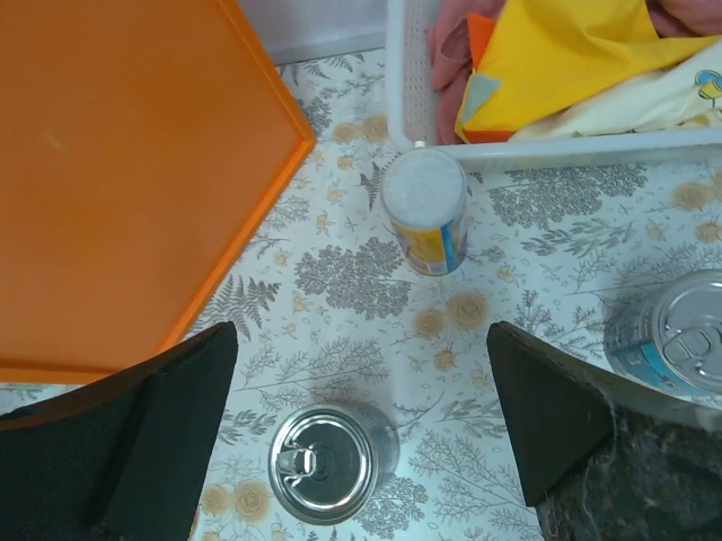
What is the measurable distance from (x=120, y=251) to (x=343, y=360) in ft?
0.753

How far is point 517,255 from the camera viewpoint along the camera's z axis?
0.443 metres

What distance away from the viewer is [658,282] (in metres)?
0.407

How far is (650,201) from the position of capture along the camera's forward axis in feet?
1.405

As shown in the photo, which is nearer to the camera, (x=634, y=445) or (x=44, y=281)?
(x=634, y=445)

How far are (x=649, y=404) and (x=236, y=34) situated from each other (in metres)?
0.392

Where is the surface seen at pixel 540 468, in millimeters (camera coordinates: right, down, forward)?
(43, 47, 107)

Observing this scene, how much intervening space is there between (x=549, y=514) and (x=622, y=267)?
38.0cm

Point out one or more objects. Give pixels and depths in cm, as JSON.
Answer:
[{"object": "white-lidded can", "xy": [423, 220], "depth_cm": 32.2}, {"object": "basket", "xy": [397, 68], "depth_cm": 40.8}]

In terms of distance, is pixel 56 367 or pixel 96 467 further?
pixel 56 367

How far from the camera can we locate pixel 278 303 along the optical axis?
486 mm

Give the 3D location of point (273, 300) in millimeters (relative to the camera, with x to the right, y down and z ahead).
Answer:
(-101, 27, 489)

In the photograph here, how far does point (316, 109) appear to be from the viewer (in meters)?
0.543

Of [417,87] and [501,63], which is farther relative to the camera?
[417,87]

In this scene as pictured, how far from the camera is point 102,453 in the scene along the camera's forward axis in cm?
7.3

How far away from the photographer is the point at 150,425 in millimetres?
89

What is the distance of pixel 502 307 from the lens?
0.433m

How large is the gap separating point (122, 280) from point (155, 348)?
117mm
